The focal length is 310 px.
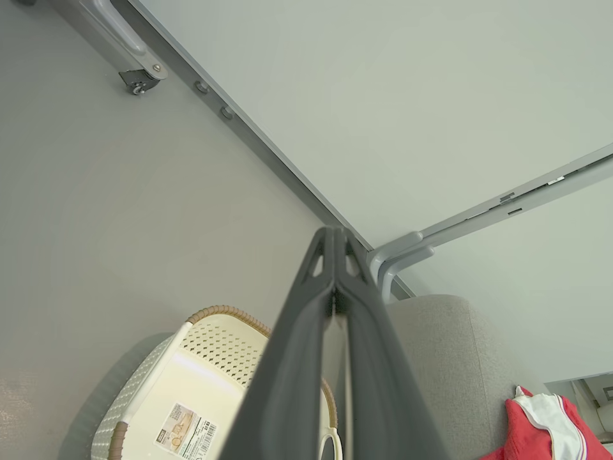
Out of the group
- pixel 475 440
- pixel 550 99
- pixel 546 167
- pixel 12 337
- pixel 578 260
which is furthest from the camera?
pixel 578 260

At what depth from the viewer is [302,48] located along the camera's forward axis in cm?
65.4

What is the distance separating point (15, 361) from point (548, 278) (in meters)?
1.213

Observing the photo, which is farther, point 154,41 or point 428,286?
point 428,286

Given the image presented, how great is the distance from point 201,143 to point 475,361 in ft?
2.455

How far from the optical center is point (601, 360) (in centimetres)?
110.2

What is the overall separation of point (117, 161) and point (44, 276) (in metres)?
0.236

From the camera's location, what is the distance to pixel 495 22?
0.542 m

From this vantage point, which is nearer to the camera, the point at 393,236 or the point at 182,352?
the point at 182,352

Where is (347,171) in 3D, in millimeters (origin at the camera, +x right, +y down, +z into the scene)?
(112, -157, 827)

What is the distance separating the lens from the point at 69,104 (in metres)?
0.559

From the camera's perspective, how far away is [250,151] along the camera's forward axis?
2.867 ft

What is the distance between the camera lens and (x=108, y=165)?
57.0 centimetres

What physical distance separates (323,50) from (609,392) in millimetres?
5320

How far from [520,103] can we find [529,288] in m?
0.615

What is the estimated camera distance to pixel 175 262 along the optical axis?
0.589m

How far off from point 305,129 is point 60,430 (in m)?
0.700

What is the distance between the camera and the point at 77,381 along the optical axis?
425mm

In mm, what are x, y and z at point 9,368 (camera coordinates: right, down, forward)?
(-358, 168, 383)

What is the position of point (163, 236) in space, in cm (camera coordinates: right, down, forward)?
(-26.2, 1.2, 59.3)

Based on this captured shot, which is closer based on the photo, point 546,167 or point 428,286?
point 546,167

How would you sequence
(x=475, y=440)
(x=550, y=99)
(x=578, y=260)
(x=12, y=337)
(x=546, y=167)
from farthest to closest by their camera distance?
1. (x=578, y=260)
2. (x=546, y=167)
3. (x=550, y=99)
4. (x=475, y=440)
5. (x=12, y=337)

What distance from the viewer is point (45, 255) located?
452 millimetres
